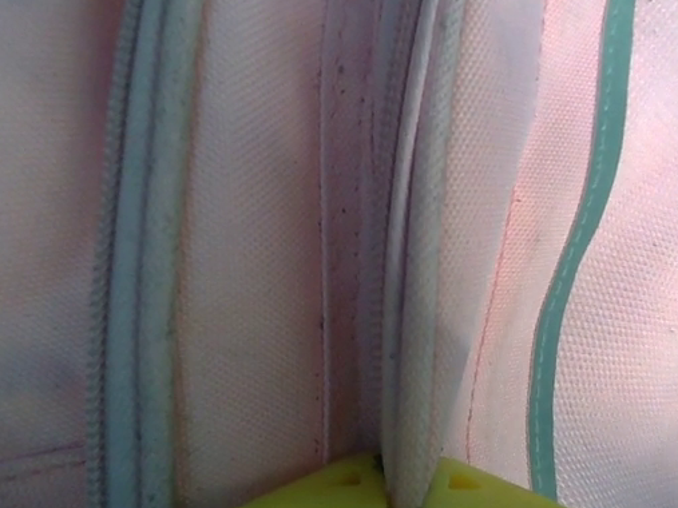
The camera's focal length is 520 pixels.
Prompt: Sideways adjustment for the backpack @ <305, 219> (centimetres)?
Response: Roughly 1.9 centimetres left.

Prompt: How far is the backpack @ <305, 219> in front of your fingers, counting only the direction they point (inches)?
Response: I'd say 1.0 inches.

